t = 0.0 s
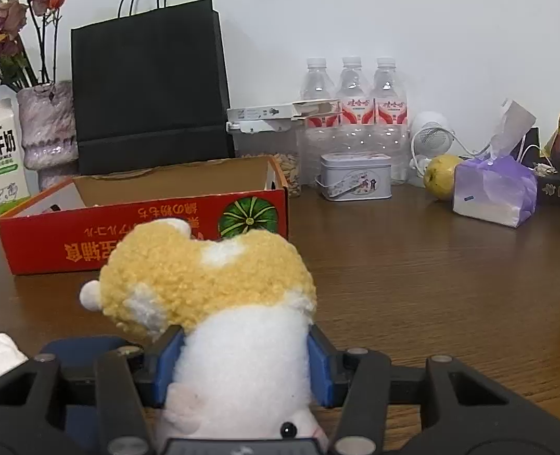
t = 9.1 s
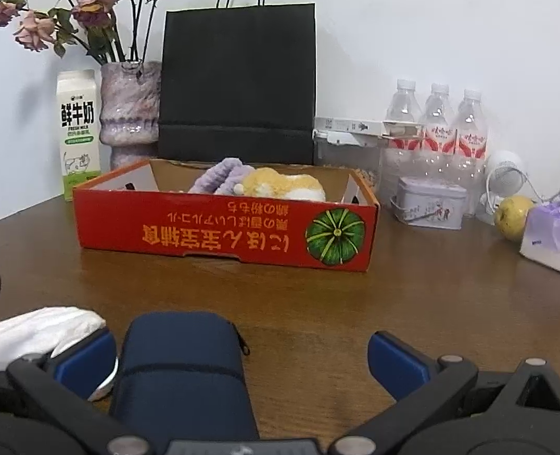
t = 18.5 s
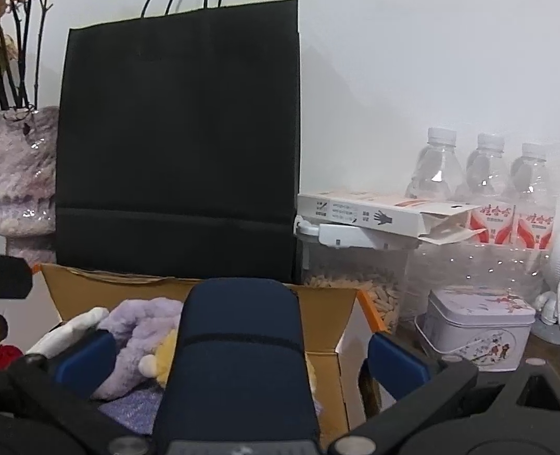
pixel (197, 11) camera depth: 31.6 cm
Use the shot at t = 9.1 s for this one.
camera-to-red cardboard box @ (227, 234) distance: 38.6 cm
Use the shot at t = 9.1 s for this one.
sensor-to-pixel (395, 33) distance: 61.1 cm
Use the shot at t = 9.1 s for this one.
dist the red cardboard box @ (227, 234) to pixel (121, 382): 22.8 cm
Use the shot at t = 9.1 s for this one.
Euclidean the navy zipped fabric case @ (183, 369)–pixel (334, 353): 11.4 cm
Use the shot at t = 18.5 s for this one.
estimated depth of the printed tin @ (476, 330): 31.3 cm
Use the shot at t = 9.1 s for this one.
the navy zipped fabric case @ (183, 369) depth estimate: 18.7 cm
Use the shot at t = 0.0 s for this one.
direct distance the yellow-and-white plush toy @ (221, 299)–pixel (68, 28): 73.8 cm
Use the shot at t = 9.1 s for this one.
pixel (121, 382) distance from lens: 17.2 cm
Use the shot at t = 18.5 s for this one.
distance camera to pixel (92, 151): 35.0 cm
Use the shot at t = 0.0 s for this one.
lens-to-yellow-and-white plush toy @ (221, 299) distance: 13.6 cm
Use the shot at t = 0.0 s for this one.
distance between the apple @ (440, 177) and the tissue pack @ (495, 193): 9.9 cm
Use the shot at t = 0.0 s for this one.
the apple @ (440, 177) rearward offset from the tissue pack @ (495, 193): 8.4 cm
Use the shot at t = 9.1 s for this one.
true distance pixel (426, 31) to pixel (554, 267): 45.0 cm
